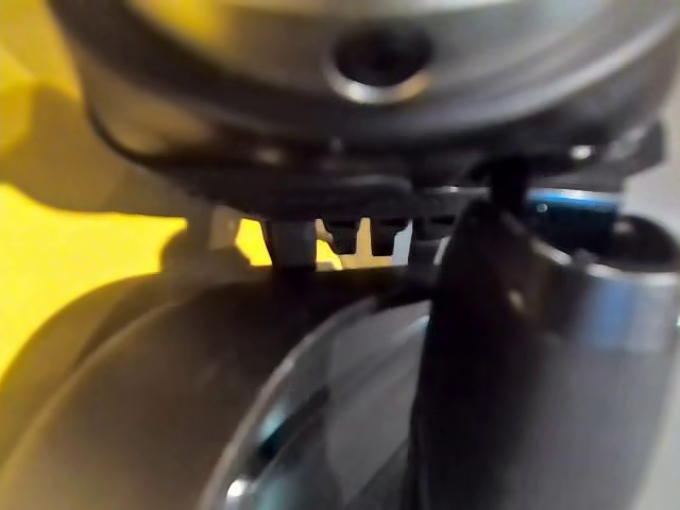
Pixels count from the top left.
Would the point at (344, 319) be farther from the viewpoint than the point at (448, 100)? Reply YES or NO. YES.
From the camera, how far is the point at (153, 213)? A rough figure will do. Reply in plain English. Depth: 73 millimetres.
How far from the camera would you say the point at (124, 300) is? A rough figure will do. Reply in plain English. It's 67 millimetres away.
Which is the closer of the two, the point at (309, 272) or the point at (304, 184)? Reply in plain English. The point at (304, 184), it seems.
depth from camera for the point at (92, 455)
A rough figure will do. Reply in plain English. The point at (92, 455) sits about 58 millimetres away.
